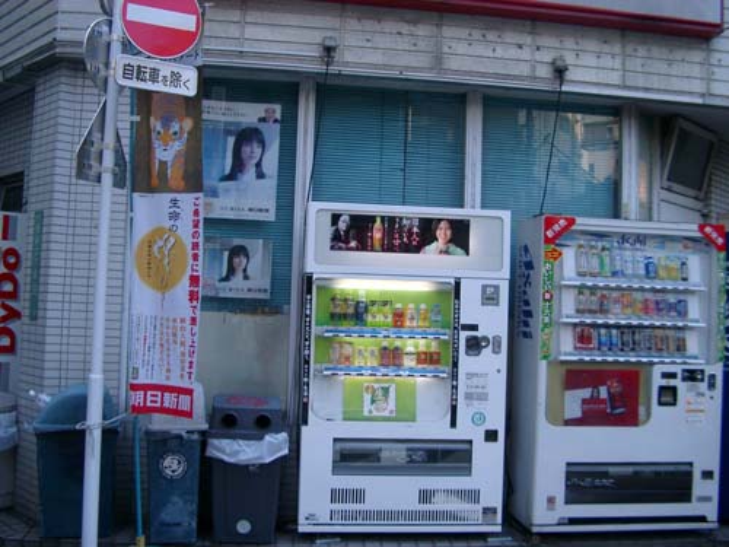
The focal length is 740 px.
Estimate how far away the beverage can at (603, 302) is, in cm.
643.0
